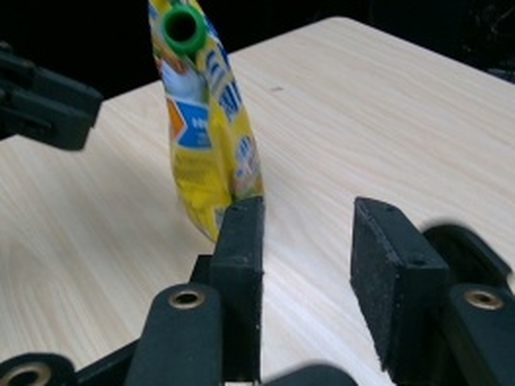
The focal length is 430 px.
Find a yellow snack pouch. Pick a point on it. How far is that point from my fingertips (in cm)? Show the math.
Where the fingertips would meet: at (305, 230), depth ≈ 11.2 cm
Yellow snack pouch: at (216, 161), depth ≈ 25.2 cm
Ahead = object depth - fingertip depth = 25.2 - 11.2 = 14.0 cm
Right of the fingertips ≈ -4.2 cm
Down from the fingertips ≈ -3.2 cm
Straight-line distance = √(ahead² + right² + down²) = √(14.0² + (-4.2)² + (-3.2)²) = 15.0 cm
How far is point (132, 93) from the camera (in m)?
0.50
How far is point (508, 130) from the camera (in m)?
0.43
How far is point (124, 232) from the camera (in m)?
0.34
